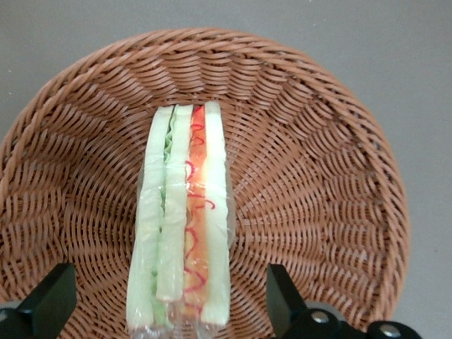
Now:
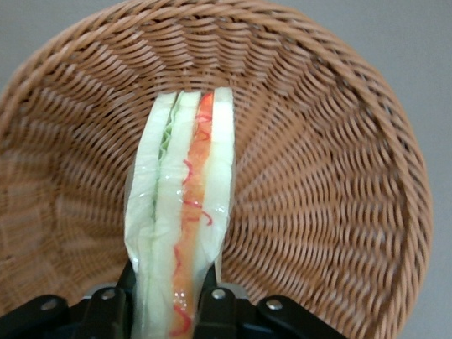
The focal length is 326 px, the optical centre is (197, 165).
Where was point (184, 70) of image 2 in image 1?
[195, 94]
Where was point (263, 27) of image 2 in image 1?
[272, 65]
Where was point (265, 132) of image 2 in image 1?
[265, 156]
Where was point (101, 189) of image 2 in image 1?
[109, 199]
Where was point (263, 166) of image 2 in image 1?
[261, 187]
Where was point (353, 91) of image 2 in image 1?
[347, 126]
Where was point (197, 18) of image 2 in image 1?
[214, 52]
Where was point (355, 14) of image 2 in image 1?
[350, 54]
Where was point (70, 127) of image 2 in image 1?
[83, 140]
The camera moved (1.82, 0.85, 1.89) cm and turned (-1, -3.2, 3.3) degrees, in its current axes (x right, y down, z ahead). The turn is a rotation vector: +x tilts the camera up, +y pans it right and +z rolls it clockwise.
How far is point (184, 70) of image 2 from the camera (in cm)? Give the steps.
Match in image 1: (195, 94)
Lens distortion: small
Without the rotation = (195, 94) rotated by (1, 3.2, -3.3) degrees = (209, 88)
Shift in x = 209 − 184 = 25 px
Pixels from centre = 209 − 197 = 12 px
Depth = (focal length × move right − pixels from centre × move ahead) ÷ shift = (326 × 1.82 − 12 × 1.89) ÷ 25 = (593.32 − 22.68) ÷ 25 = 570.64 ÷ 25 = 22.8 cm
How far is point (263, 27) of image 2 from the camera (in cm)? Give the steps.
Match in image 1: (272, 65)
Lens distortion: small
Without the rotation = (272, 65) rotated by (1, 3.2, -3.3) degrees = (286, 52)
Shift in y = 52 − 27 = 25 px
Pixels from centre = 52 − 165 = -113 px
Depth = (focal length × move down − pixels from centre × move ahead) ÷ shift = (326 × 0.85 − (-113) × 1.89) ÷ 25 = (277.1 − (-213.57)) ÷ 25 = 490.67 ÷ 25 = 19.6 cm
